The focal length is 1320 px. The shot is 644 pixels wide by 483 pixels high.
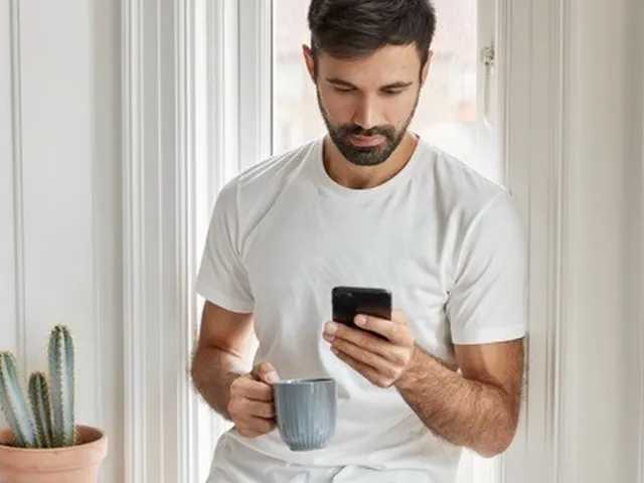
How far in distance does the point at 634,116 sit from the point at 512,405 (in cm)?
51

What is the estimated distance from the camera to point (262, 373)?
2.11 m

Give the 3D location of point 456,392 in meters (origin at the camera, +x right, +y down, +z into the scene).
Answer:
(0.21, 0.24, 2.07)

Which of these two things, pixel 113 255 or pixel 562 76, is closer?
pixel 562 76

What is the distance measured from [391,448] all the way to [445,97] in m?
0.65

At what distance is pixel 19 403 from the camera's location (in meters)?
2.42

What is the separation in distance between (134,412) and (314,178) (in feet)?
2.05

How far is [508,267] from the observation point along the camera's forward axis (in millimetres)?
2156

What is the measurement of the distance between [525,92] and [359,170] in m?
0.31

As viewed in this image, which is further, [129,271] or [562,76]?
[129,271]

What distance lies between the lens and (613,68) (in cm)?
208

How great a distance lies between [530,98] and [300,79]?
0.52m

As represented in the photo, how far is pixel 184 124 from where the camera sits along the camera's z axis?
2.44 metres

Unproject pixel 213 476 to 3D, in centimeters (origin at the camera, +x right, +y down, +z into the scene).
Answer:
(-19, 41, 228)

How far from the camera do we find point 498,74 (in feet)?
7.37

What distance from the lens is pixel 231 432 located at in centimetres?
232

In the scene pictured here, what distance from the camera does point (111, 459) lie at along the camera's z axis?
2588 mm

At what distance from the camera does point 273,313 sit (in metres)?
2.25

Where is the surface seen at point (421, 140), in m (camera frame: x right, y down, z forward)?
(0.17, -0.17, 2.24)

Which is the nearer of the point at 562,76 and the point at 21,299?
the point at 562,76

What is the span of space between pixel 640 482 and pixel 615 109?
0.59m
